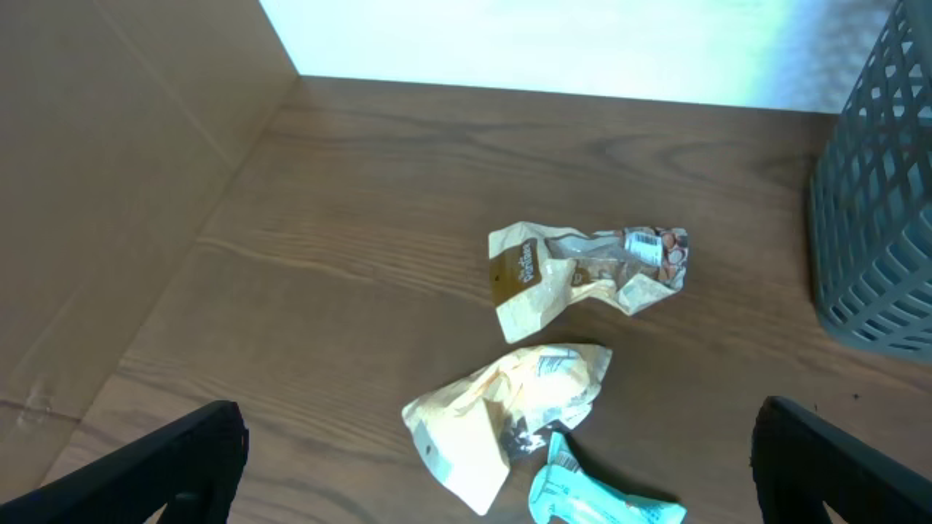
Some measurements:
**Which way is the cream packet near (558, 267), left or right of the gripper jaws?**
right

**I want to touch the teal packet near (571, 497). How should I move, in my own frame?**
right 85 millimetres, down 275 millimetres, forward 195 millimetres

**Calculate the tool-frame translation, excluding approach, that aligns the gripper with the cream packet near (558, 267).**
right 90 millimetres, down 144 millimetres

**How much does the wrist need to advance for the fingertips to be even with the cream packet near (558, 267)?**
362 millimetres

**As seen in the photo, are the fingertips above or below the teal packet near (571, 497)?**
above

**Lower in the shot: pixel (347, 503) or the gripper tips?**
pixel (347, 503)

